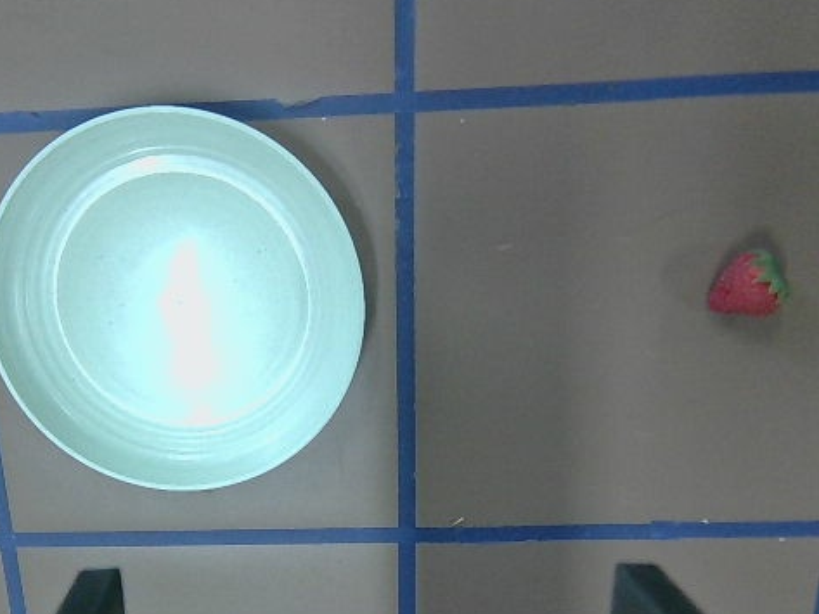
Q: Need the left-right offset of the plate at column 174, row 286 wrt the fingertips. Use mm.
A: 89 left
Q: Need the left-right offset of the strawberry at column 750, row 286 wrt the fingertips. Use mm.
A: 197 right
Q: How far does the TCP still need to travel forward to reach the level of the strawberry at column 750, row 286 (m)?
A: 0.250
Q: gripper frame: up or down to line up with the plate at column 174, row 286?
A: up
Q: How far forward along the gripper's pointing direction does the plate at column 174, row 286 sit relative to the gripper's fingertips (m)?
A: 0.280
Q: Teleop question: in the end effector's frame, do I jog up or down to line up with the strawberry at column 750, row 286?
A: up
